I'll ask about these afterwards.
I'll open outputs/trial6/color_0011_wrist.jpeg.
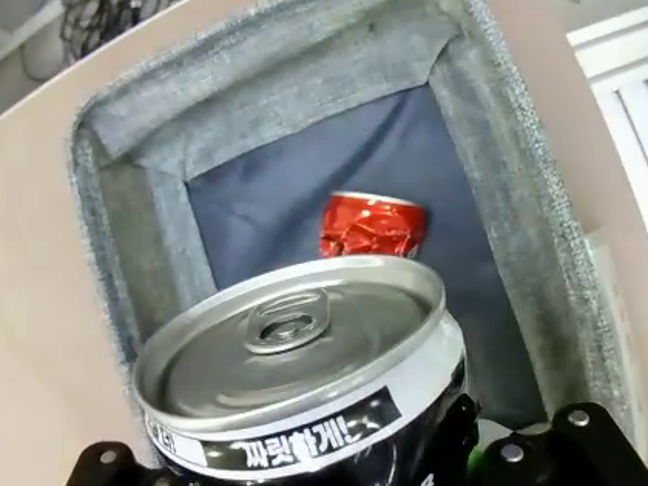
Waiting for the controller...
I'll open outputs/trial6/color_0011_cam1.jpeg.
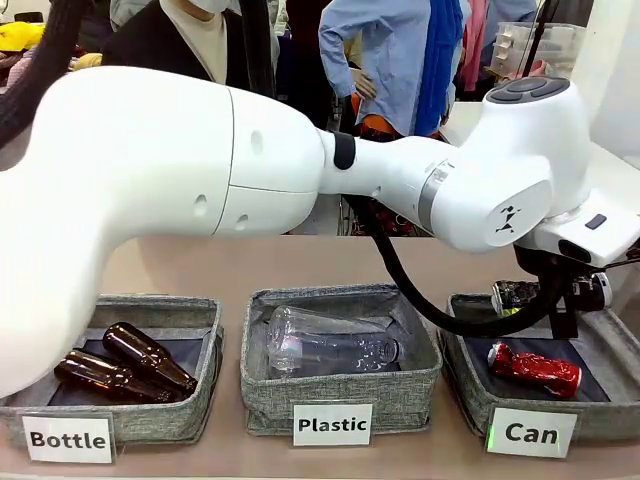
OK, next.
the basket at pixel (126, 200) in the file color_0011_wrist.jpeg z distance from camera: 31 centimeters.
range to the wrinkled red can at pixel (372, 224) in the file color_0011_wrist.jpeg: 27 centimeters.
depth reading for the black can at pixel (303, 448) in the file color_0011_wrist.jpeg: 9 centimeters.
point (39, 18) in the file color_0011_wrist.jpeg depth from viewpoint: 150 centimeters.
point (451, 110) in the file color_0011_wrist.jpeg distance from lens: 30 centimeters.
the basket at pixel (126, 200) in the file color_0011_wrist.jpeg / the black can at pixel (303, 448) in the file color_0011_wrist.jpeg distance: 25 centimeters.
